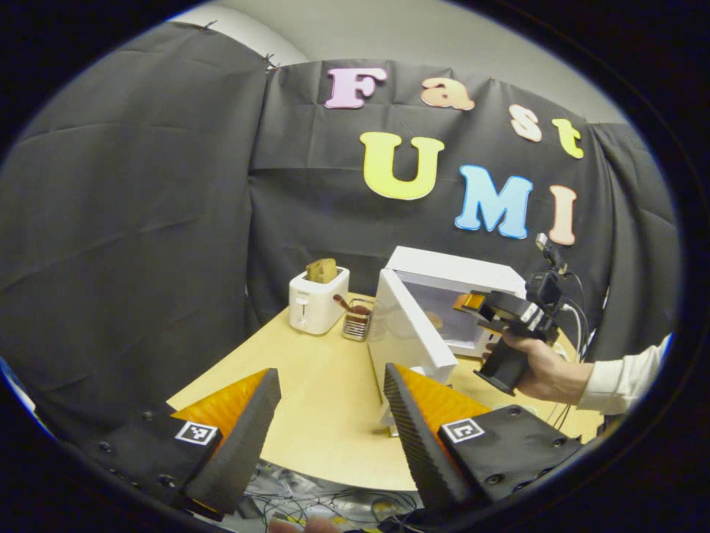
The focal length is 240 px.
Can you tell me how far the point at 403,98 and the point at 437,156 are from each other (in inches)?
14.91

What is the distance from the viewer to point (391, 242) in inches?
40.32

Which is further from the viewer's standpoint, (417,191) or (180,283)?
(417,191)

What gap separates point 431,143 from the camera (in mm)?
871

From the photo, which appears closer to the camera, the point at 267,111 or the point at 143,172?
the point at 143,172

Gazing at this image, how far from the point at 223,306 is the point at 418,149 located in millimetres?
1158

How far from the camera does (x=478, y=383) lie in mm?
507

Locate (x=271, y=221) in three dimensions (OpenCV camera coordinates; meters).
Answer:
(-0.378, -0.236, 1.017)

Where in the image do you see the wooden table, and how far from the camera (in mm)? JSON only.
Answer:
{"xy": [314, 400], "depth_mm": 428}

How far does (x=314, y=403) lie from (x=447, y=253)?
0.807m

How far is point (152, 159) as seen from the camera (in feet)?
1.564

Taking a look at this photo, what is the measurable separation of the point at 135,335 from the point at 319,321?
657 mm

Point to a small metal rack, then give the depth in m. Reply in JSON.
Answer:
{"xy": [357, 320], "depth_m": 0.675}

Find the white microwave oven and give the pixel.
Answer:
(447, 297)

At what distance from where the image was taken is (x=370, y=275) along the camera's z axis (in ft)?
3.501

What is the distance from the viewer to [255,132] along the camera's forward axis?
0.873 metres

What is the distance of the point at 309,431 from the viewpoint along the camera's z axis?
1.112 ft

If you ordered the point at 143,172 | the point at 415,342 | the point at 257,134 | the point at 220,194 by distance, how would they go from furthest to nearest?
the point at 257,134 → the point at 220,194 → the point at 143,172 → the point at 415,342

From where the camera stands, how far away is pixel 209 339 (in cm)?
83.6

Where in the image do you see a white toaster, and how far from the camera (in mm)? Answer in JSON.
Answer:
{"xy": [317, 300], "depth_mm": 641}

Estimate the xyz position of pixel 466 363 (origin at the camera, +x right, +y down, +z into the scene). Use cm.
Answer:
(34.2, 32.4, 59.5)
